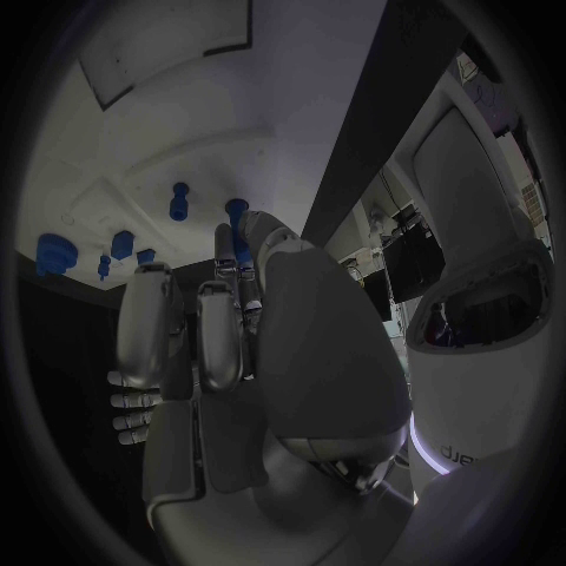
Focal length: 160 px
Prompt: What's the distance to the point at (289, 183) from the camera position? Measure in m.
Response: Around 0.134 m.

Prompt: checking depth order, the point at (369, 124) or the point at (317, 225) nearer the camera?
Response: The point at (369, 124).

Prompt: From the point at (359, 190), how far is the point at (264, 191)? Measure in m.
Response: My estimate is 0.117 m.

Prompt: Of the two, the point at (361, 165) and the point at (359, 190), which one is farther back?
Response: Farther: the point at (359, 190)

